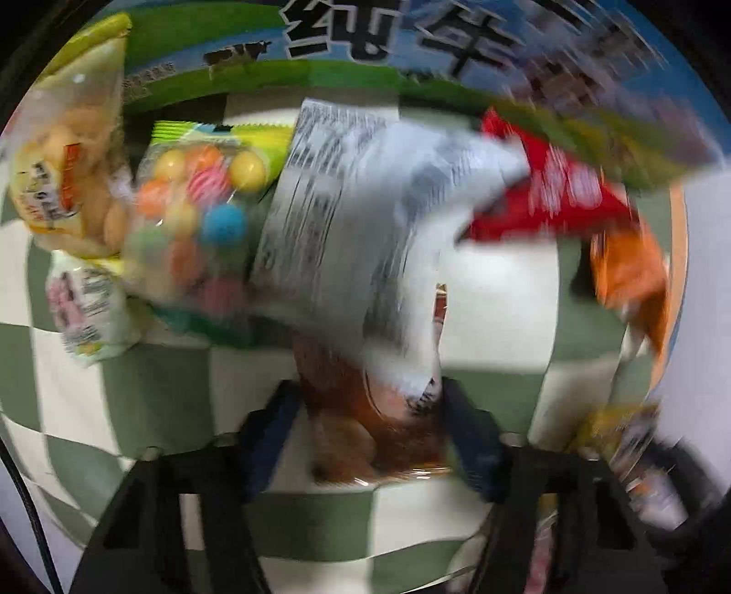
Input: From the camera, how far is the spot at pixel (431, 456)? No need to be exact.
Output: 0.11 metres.
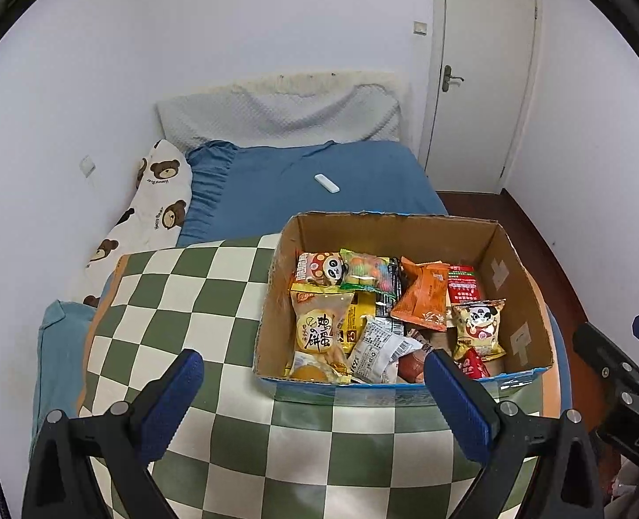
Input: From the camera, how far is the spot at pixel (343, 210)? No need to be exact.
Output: 1.21 metres.
